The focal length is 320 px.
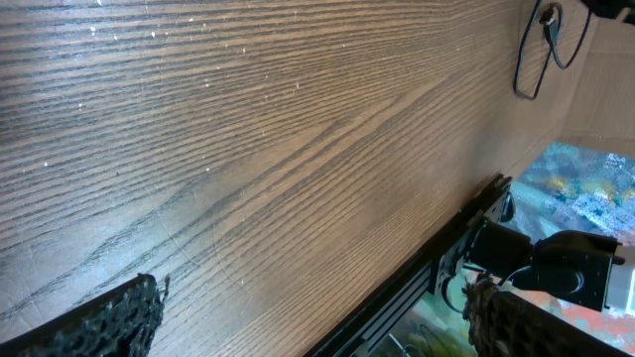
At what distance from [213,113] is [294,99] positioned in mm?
50

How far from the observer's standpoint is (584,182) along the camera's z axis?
0.813 m

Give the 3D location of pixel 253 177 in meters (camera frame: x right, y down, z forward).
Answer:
(-0.037, -0.001, 0.184)

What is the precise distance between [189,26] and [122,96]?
0.131ft

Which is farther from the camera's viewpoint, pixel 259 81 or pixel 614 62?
pixel 614 62

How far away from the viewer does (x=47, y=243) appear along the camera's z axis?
12.5 cm

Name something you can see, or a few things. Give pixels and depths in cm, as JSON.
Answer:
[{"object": "black rail", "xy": [436, 268], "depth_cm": 38.3}]

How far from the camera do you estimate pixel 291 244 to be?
22.6 cm

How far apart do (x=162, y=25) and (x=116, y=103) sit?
0.036 metres

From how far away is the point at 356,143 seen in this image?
239 mm

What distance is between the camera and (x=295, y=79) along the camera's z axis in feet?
0.595

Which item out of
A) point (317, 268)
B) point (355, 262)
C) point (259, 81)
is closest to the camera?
point (259, 81)

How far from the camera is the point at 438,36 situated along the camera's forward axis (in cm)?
26.6

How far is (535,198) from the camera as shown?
3.002ft

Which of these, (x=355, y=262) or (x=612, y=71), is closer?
(x=355, y=262)

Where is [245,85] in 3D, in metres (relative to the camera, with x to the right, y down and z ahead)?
(-0.037, -0.047, 0.162)

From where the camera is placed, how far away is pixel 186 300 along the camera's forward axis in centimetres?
18.0

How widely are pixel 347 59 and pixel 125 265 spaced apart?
0.553 feet
